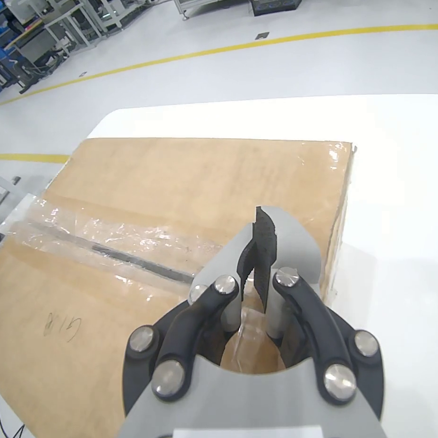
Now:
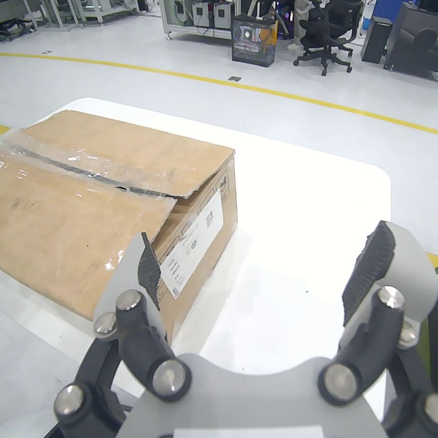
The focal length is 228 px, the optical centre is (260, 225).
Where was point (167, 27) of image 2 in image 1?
[181, 7]
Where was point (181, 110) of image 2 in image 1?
[215, 91]
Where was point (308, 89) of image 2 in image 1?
[350, 19]
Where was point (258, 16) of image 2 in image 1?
out of view
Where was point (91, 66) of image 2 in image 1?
[124, 74]
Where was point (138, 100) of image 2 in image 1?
[172, 94]
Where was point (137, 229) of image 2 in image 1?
hidden
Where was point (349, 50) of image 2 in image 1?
out of view
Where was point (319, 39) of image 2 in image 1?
out of view
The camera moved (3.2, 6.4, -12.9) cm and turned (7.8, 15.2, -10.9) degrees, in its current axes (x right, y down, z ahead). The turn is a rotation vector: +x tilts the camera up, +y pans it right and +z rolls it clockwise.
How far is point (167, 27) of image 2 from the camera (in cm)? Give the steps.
Match in image 1: (181, 7)
Lens distortion: too large to triangulate
Estimated depth: about 289.8 cm
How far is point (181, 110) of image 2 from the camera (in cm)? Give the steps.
Match in image 1: (215, 91)
Lens distortion: small
Corrected for the turn = (215, 91) rotated by (-7.8, -15.2, 10.9) degrees = (178, 110)
Shift in x = 178 - 181 = -3 px, too small to triangulate
Estimated depth: about 186.3 cm
